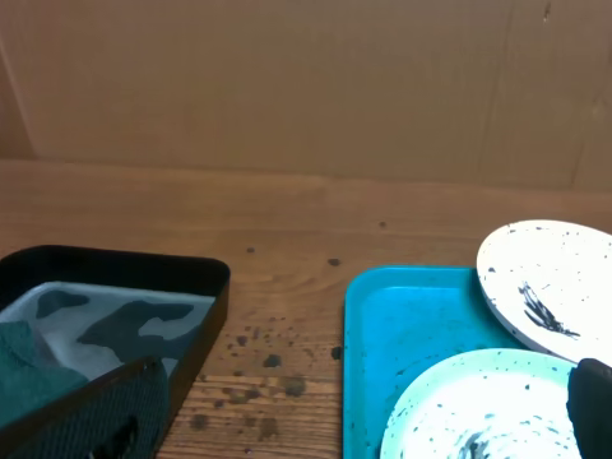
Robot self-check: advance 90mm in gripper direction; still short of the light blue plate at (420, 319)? yes
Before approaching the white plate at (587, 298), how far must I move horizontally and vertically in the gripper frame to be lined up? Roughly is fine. 200mm right, 150mm down
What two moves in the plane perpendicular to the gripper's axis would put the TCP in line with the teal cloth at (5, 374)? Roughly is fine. 214mm left, 111mm down
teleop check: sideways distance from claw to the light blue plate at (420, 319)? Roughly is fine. 44mm right
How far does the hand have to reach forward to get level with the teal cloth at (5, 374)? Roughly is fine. 109mm
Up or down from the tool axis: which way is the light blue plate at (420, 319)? down
